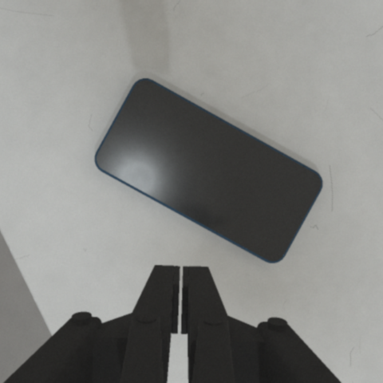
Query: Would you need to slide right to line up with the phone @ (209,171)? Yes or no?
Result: Yes
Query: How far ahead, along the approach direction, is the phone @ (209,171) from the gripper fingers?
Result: 111 millimetres
